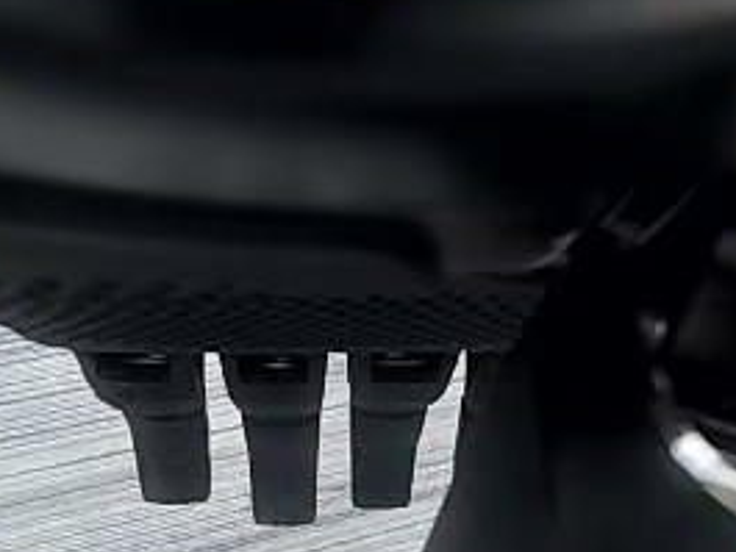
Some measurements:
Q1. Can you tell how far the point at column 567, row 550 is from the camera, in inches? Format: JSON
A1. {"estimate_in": 2.4}

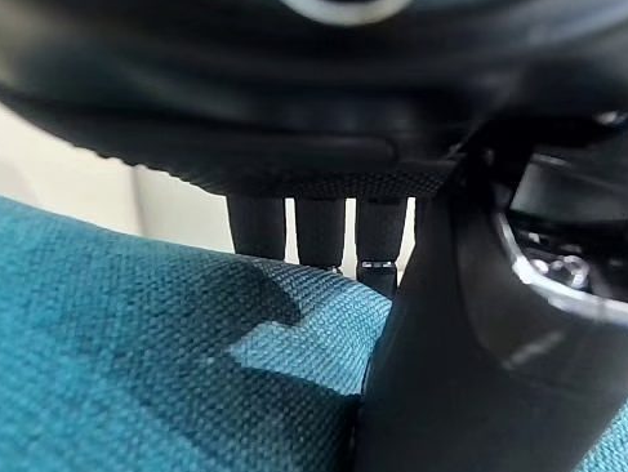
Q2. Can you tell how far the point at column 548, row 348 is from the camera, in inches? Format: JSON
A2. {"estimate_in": 2.5}

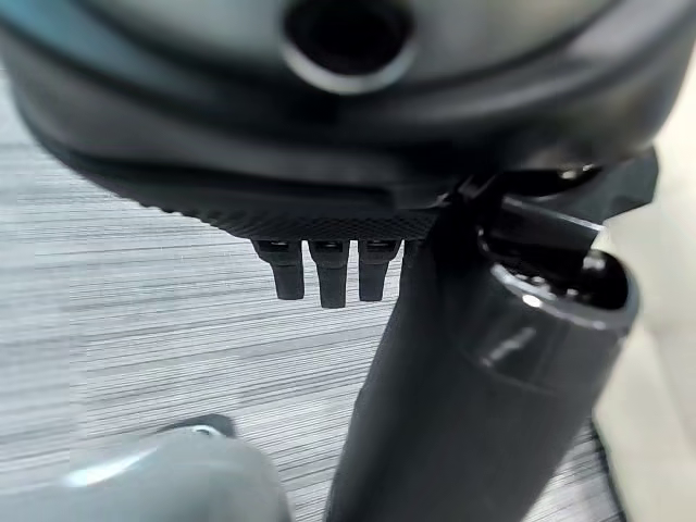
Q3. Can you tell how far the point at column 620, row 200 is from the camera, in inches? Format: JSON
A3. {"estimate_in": 2.4}

